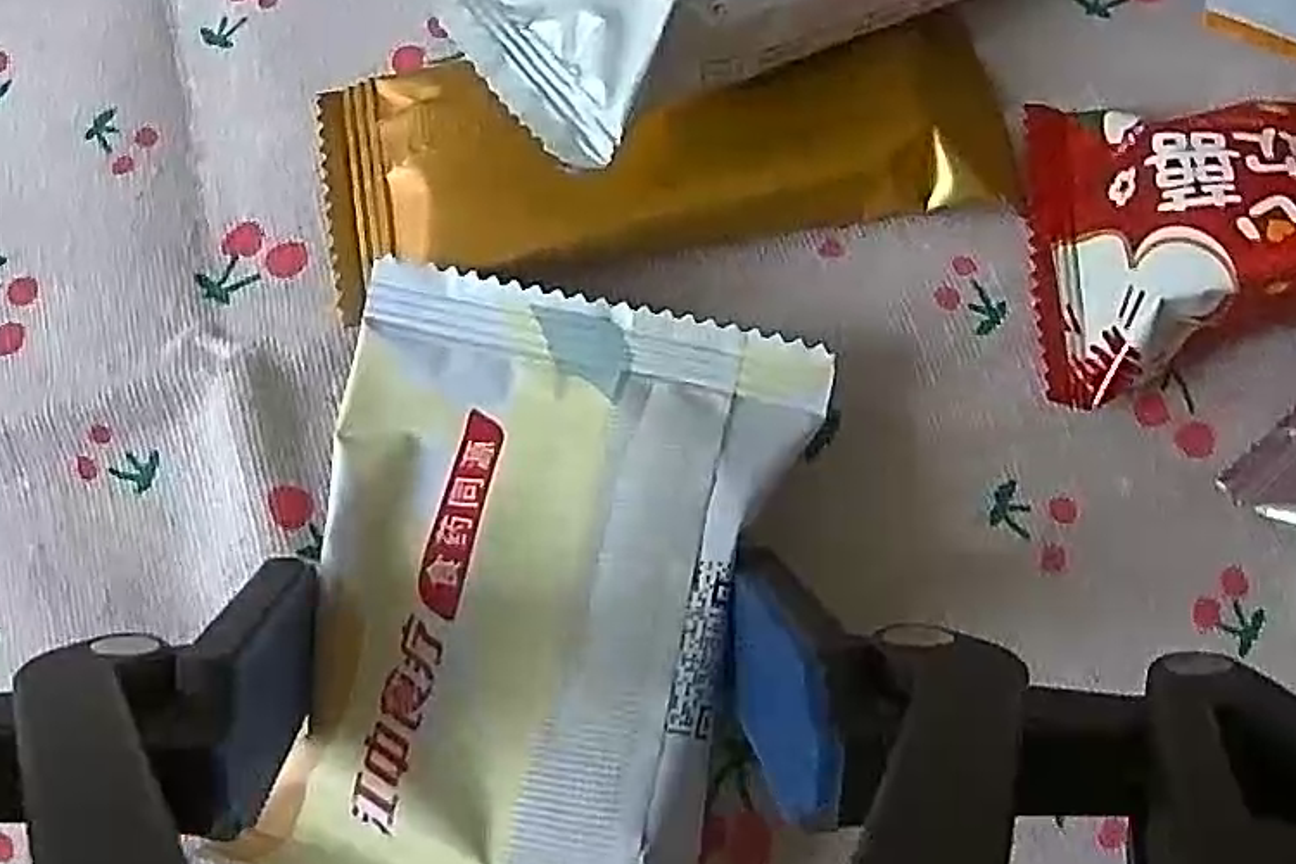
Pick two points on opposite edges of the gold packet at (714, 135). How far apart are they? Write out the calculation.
Real size ≈ 10.6 cm
Endpoints: (326, 198), (995, 91)
Size in the image = sqrt((995 - 326)^2 + (198 - 91)^2) = 678 px
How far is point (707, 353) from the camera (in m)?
0.158
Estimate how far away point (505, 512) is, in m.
0.153
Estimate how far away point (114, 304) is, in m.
0.193
